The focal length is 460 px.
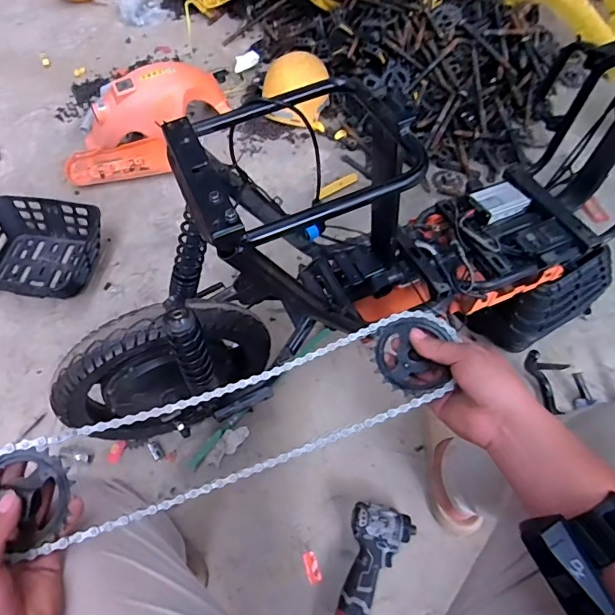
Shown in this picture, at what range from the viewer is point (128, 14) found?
157.4cm

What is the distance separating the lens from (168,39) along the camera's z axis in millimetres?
1544

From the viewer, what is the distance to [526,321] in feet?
3.14

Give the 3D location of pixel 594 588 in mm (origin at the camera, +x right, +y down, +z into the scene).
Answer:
(204, 201, 358)

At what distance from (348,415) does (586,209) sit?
777 mm

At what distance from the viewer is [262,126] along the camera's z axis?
1348 mm

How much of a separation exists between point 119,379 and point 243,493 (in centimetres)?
34.6

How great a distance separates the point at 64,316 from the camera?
1059 mm

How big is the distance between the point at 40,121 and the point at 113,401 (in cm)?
109.5

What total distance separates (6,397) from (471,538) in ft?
3.22

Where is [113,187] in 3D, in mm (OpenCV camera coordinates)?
(-557, -344, 1261)

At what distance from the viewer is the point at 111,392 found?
72.9 centimetres

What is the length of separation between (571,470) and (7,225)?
4.195 feet

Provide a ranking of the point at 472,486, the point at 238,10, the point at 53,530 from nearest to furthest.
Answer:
the point at 53,530, the point at 472,486, the point at 238,10

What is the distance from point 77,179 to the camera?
1.25m

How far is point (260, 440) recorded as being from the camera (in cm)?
97.0

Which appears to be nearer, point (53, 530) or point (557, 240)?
point (53, 530)

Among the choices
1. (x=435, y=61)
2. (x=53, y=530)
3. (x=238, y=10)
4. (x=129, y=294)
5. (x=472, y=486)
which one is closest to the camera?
(x=53, y=530)

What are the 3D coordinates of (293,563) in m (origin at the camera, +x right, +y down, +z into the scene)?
(-0.029, 0.466, 0.850)

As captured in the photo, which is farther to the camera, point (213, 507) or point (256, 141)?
point (256, 141)

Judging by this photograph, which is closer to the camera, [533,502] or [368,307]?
[533,502]

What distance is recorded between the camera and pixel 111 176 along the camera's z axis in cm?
127.2

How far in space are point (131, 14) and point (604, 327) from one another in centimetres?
175.0
